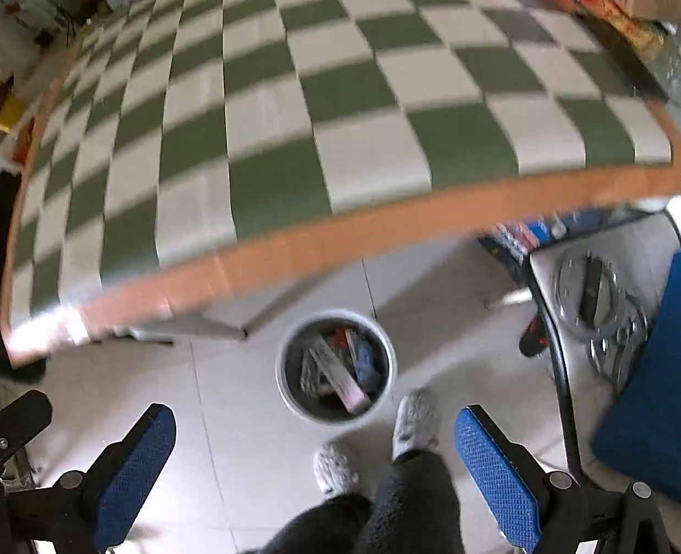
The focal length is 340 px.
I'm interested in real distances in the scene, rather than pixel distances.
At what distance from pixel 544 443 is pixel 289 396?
0.726m

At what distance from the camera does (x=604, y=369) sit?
1.324 ft

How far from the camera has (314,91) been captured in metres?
0.262

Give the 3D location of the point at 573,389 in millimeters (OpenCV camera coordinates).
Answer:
(367, 163, 413)

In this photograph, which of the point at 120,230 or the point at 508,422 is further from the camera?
the point at 508,422

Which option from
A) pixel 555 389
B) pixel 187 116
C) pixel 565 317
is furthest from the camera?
pixel 555 389

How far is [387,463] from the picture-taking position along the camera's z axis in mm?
799

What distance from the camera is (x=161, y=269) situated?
0.813 feet

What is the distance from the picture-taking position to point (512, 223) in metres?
0.247

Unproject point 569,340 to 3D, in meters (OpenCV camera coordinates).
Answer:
(0.357, 0.088, 0.430)

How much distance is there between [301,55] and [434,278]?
727mm

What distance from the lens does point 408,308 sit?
35.41 inches

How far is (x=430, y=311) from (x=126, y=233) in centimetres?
77.5

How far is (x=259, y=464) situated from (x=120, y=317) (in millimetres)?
770

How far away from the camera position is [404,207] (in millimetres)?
238

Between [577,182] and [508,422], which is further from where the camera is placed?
[508,422]

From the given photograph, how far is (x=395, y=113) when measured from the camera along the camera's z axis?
0.799ft

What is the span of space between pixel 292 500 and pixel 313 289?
61.8cm

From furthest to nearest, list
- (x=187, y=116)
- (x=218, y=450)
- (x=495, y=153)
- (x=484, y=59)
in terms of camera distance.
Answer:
(x=218, y=450)
(x=187, y=116)
(x=484, y=59)
(x=495, y=153)

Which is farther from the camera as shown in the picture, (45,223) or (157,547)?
(157,547)

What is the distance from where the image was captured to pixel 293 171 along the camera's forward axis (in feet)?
0.794

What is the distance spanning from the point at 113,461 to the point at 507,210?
0.913 feet

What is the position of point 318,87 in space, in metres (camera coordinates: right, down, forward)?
(-0.016, -0.167, 0.263)
